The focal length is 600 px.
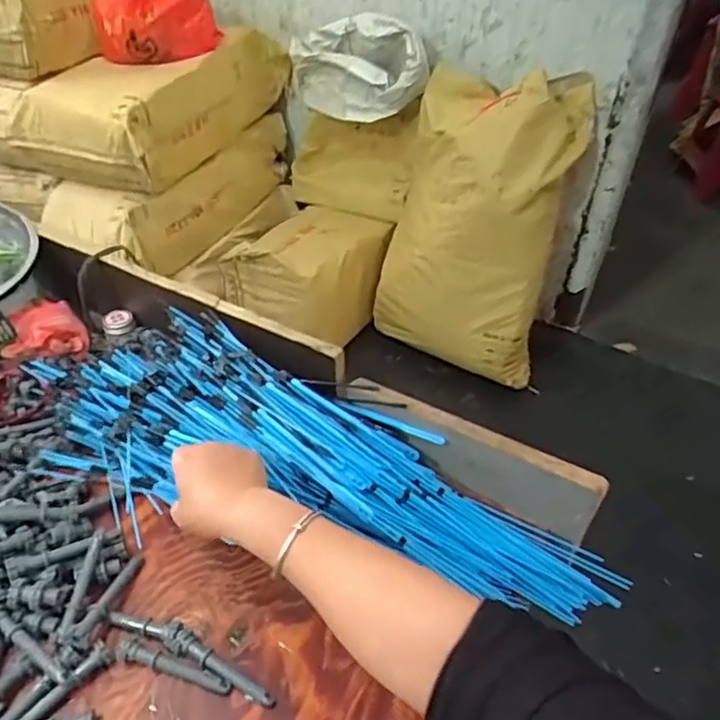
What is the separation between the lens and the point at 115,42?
1.562m

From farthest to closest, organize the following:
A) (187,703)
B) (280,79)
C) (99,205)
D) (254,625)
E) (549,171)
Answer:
(280,79)
(99,205)
(549,171)
(254,625)
(187,703)

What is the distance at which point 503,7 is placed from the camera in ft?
5.031

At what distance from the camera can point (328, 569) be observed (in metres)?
0.424

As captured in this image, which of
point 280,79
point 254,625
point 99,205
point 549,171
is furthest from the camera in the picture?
point 280,79

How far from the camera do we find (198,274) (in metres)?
1.807

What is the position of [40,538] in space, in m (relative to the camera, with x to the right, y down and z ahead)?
(-0.294, 0.165, 0.552)

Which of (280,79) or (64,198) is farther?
(280,79)

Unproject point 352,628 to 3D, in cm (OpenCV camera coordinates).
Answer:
(-0.5, 18.2, 40.5)

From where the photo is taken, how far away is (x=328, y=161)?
6.408ft

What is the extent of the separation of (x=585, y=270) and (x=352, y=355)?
797 mm

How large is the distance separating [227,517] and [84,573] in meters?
0.167

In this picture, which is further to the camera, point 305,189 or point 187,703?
point 305,189

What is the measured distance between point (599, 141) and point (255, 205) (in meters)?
1.081

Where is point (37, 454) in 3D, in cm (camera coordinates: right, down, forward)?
(-34.1, 9.9, 63.2)

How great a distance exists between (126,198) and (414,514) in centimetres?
142.8

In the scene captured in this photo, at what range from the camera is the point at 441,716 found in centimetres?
35.3

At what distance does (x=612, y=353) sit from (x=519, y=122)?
89.7 centimetres

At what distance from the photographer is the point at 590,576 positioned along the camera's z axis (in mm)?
581

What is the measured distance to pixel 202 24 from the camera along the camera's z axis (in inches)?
64.49

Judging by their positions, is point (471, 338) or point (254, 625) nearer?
point (254, 625)

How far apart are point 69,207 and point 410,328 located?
1.056 m

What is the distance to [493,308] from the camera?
168.2 centimetres
